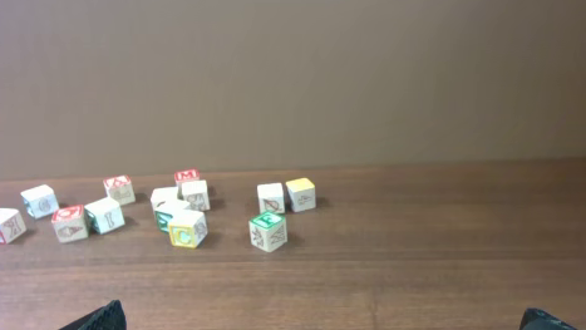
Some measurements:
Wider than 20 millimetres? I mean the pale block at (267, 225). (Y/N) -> Y
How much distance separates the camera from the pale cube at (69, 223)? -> Approximately 462 millimetres
